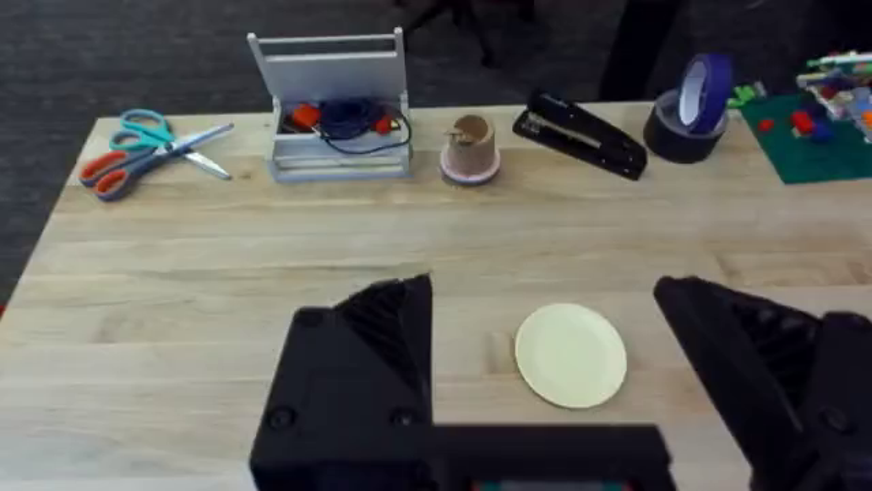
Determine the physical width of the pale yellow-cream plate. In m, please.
0.115 metres wide.
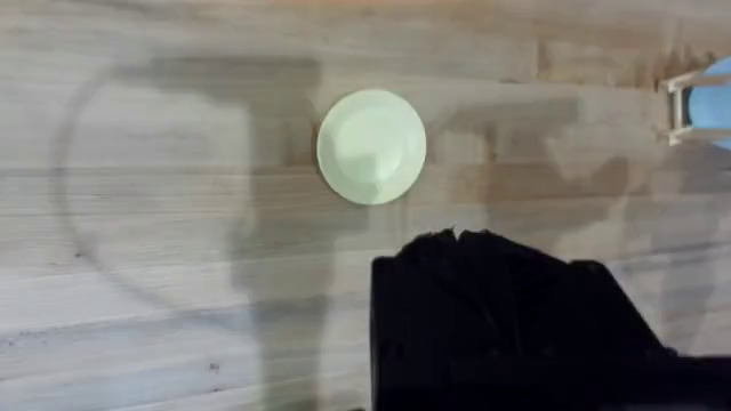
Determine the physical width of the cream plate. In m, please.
0.113 metres wide.
